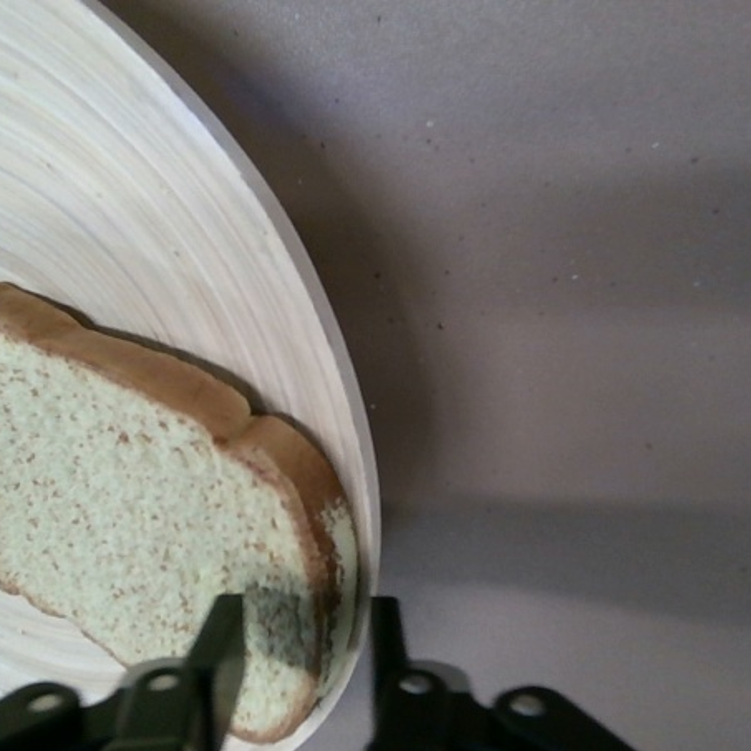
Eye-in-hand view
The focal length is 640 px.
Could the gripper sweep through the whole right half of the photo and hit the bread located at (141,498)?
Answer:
No
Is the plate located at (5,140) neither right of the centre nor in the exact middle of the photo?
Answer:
Yes
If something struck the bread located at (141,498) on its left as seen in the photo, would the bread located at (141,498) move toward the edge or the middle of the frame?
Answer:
The middle
